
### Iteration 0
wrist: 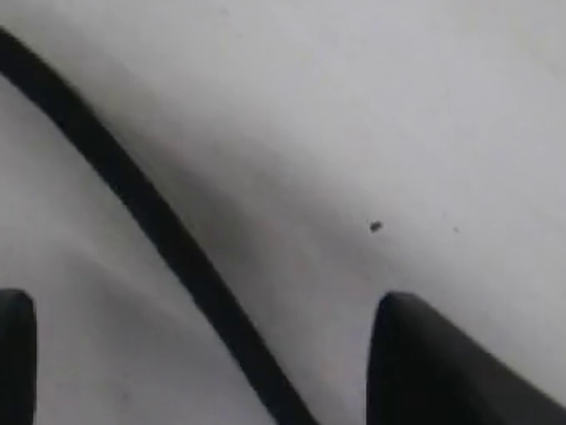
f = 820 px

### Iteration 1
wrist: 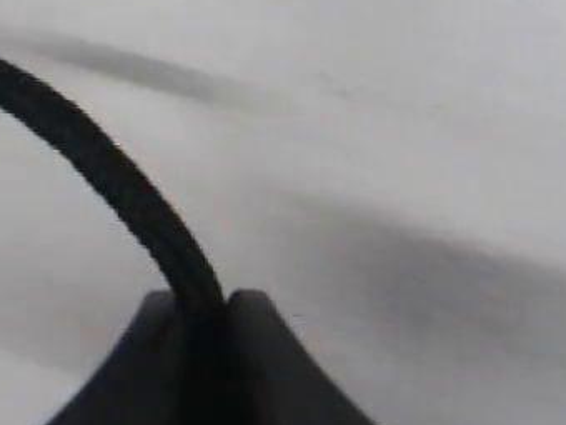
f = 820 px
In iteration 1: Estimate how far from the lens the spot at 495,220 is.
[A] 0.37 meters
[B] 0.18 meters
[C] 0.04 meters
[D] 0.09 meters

[B]

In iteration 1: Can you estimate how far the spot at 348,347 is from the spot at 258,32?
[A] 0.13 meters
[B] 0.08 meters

[B]

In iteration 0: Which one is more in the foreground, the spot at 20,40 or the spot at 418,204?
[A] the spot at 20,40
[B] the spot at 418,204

[A]

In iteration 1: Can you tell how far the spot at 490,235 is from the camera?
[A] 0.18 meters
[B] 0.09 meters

[A]

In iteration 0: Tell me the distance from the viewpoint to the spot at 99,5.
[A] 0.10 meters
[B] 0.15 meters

[B]

